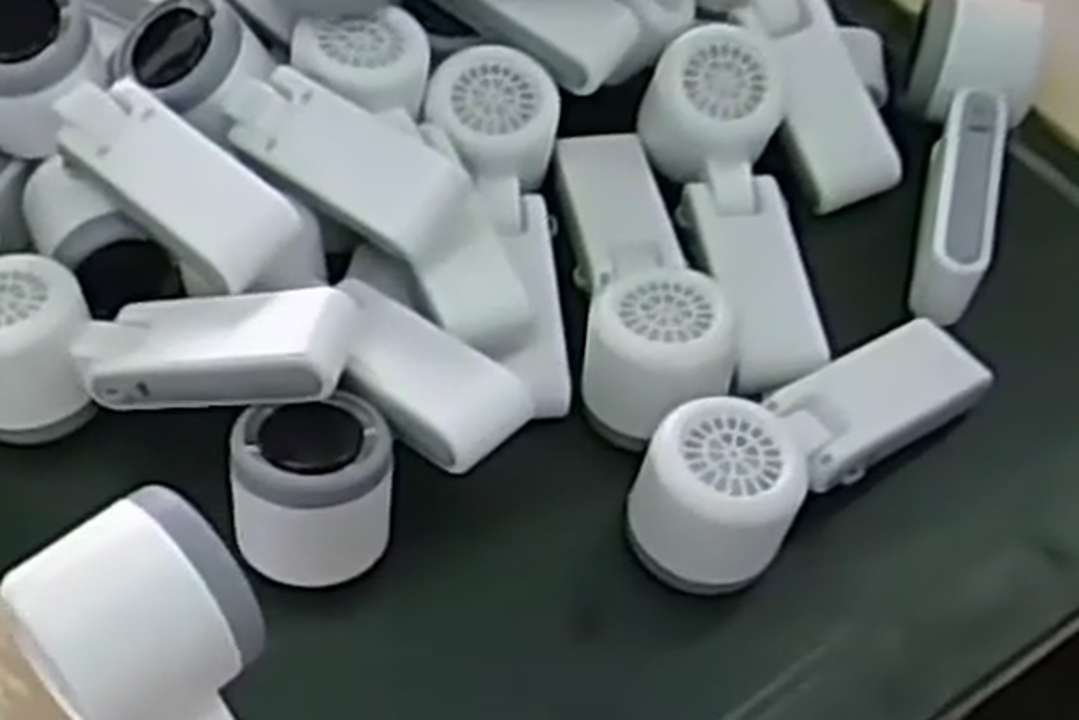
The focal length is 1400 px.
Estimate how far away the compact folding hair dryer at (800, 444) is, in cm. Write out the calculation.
Edges: (637, 558), (929, 322)
Actual span ≈ 14.6 cm
Span in pixels = √((929 - 637)² + (558 - 322)²) = 375 px
Distance = focal length · actual span / span in pixels = 1400 · 14.6 / 375 = 54.5 cm
